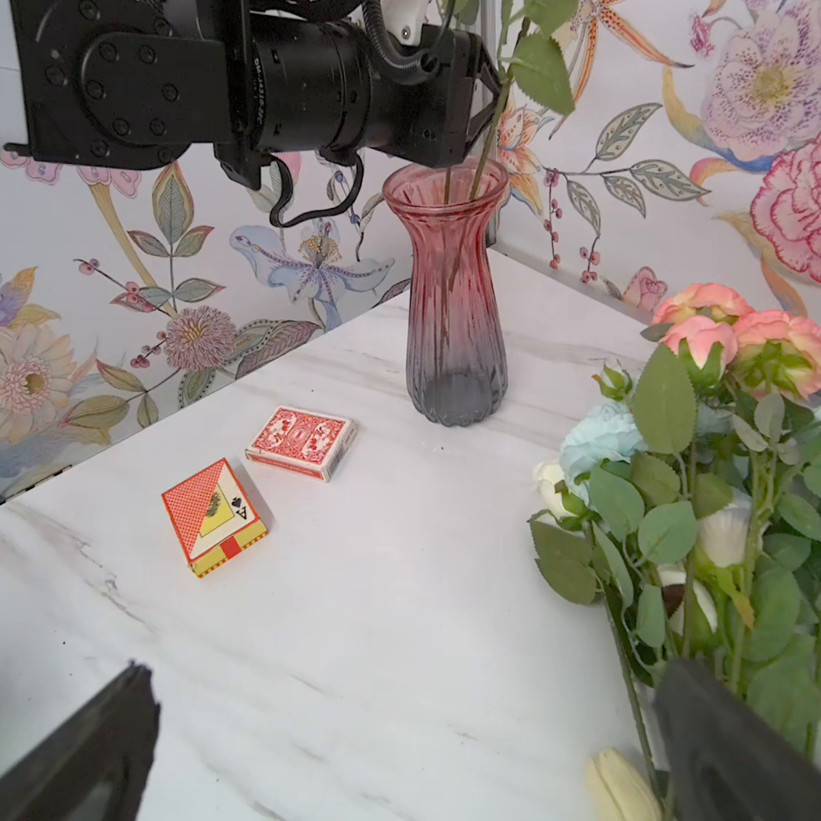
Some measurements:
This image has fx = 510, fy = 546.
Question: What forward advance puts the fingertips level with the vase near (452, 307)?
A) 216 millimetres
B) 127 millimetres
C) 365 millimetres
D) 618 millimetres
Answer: C

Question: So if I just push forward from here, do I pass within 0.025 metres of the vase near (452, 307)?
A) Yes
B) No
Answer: B

